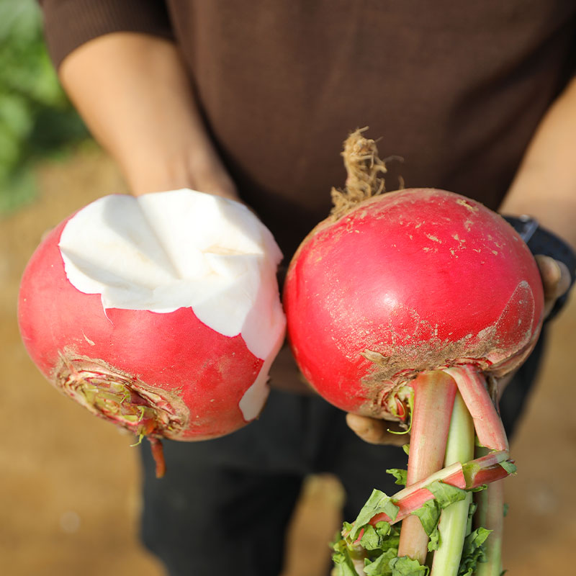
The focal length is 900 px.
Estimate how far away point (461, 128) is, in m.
0.57
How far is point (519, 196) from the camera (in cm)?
57.5
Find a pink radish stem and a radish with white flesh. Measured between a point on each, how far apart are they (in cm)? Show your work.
Pink radish stem: at (425, 448), depth ≈ 45.3 cm
Radish with white flesh: at (157, 313), depth ≈ 46.4 cm
Offset across the image ≈ 15.3 cm
Depth offset = 46.4 - 45.3 = 1.1 cm
Straight-line distance = √(offset across the image² + depth offset²) = √(15.3² + 1.1²) = 15.3 cm
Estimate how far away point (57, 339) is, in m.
0.48
